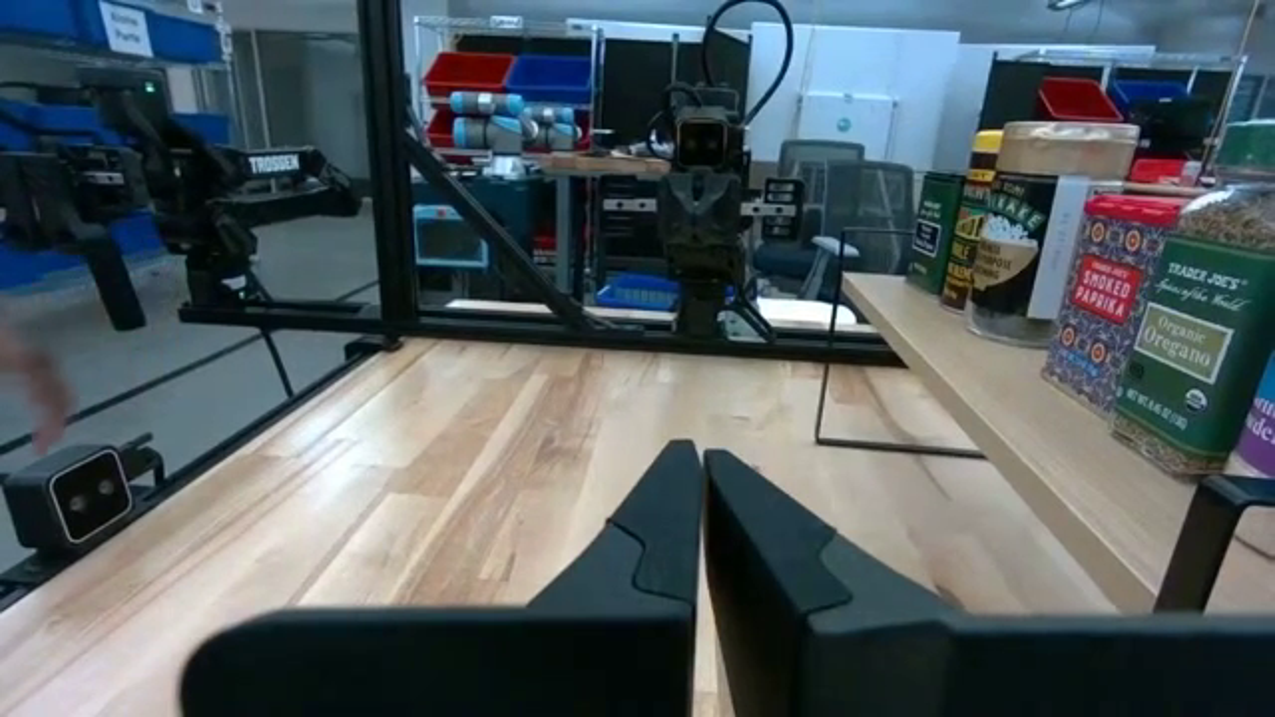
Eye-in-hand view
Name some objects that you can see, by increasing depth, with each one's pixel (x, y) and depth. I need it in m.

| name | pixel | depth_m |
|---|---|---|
| black metal bookend | [1214, 512] | 0.132 |
| wooden shelf | [1116, 514] | 0.182 |
| green spice jar | [1204, 341] | 0.193 |
| black camera | [72, 494] | 0.359 |
| green spice jar | [941, 196] | 0.431 |
| blue plastic bin | [536, 78] | 3.336 |
| red plastic bin | [451, 72] | 3.569 |
| red plastic bin | [1058, 98] | 3.819 |
| blue plastic bin | [172, 38] | 3.834 |
| blue plastic bin | [1124, 94] | 3.853 |
| white board | [867, 120] | 4.374 |

